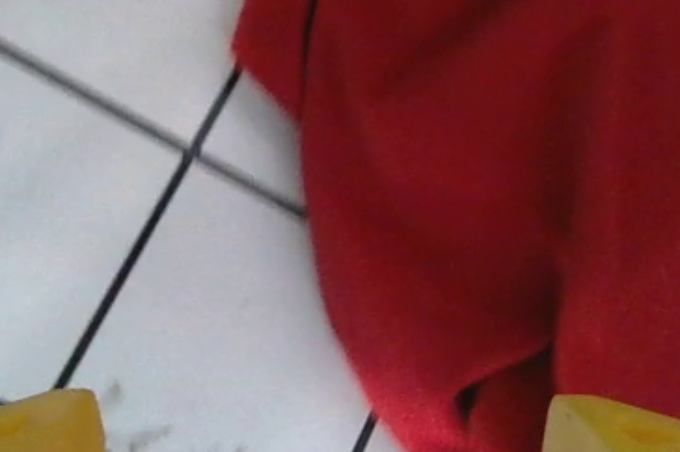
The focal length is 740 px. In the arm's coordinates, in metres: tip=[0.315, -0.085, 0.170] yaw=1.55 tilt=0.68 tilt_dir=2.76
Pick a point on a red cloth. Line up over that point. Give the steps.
Red cloth: at (597, 80)
Where the gripper would land: (189, 341)
Gap right in the picture ≈ 0.126 m
Gap up in the picture ≈ 0.086 m
Picture right, in the arm's axes = (cos(yaw), sin(yaw)) = (cos(1.55), sin(1.55)) = (0.021, 1.000)
Picture up, in the arm's axes = (-sin(yaw), cos(yaw)) = (-1.000, 0.021)
Move = gap right × picture right + gap up × picture up = 0.126 × (0.021, 1.000) + 0.086 × (-1.000, 0.021) = (-0.083, 0.128) m
New position = tip + move = (0.315, -0.085) + (-0.083, 0.128) = (0.232, 0.043) m
Distance to move = √((-0.083)² + 0.128²) = 0.153 m
Already lined up (within 0.02 m)? 0.153 ≥ 0.02, so no
